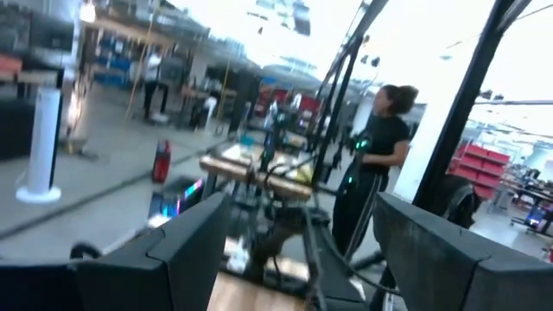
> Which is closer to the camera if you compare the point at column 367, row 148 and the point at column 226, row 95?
The point at column 367, row 148.
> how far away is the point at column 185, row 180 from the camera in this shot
248 centimetres.
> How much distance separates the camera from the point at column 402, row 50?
361 centimetres.
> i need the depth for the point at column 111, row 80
487 centimetres.
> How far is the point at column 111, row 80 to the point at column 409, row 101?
487 centimetres.
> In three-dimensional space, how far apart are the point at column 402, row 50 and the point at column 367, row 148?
217 centimetres.
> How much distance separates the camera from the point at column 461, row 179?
242 centimetres.
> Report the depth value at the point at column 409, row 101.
222 centimetres.
